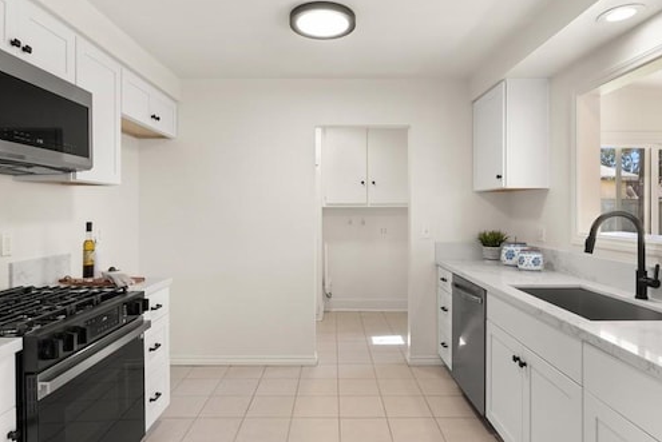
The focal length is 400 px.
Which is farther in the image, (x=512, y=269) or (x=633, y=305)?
(x=512, y=269)

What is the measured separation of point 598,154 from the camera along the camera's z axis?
2518mm

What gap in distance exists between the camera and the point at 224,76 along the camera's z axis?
11.2 ft

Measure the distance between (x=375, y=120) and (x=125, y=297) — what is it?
2395 mm

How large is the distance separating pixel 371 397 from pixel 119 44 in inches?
113

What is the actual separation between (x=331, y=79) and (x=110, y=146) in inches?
73.5

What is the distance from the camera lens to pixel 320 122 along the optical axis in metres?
3.49

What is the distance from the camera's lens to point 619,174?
11.1 feet

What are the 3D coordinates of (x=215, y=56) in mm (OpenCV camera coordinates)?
(-847, -1212, 2963)

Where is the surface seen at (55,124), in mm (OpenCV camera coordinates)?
(-1194, -418, 1753)

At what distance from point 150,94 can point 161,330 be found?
168cm

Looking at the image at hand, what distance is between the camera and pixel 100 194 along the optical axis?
9.65 ft

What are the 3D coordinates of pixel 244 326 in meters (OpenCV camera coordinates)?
(-0.76, 0.92, 3.55)

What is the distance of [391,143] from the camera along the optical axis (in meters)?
4.96

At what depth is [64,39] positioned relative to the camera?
1.95 m

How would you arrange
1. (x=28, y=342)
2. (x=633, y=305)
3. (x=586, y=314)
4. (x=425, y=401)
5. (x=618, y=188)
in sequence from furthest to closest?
(x=618, y=188), (x=425, y=401), (x=586, y=314), (x=633, y=305), (x=28, y=342)

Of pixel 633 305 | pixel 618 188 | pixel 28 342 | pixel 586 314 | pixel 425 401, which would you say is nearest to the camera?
pixel 28 342

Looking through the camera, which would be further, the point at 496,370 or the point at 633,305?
the point at 496,370

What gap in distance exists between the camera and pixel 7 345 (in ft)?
4.12

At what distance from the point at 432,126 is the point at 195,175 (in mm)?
2103

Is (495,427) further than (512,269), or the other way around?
(512,269)

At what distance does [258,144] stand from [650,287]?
2.83m

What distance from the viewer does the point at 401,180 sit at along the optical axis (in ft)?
16.3
